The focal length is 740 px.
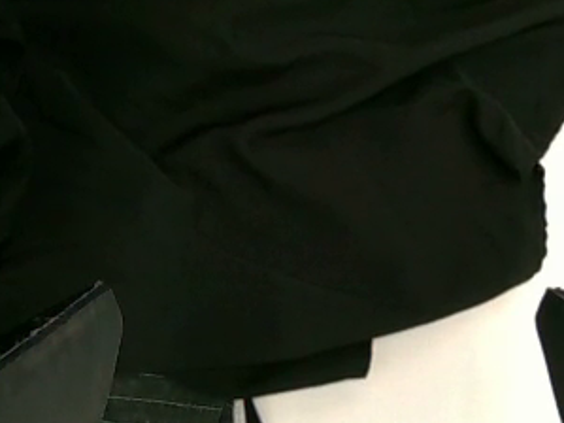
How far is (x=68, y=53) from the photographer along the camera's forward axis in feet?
1.125

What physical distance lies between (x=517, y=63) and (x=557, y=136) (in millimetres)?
49

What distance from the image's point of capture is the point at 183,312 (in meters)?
0.323

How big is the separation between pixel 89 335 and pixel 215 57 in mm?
240

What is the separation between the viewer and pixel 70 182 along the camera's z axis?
12.91 inches

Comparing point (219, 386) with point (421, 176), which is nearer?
point (219, 386)

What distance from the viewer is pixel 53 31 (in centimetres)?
34.0

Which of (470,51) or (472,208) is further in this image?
(470,51)

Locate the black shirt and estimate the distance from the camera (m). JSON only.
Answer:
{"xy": [206, 42], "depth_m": 0.354}

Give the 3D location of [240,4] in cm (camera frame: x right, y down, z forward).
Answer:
(-2.0, -10.1, 36.4)

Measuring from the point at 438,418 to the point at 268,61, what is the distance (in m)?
0.191

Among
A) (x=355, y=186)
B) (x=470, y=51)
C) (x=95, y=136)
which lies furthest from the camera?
(x=470, y=51)

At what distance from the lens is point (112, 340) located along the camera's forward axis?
15.1 cm

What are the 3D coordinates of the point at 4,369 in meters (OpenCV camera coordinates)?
(-0.038, 0.022, 0.103)

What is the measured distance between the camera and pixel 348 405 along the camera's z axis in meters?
0.344

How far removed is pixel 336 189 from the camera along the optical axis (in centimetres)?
36.5

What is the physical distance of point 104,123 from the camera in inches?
13.42

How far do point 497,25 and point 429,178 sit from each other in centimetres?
11.1
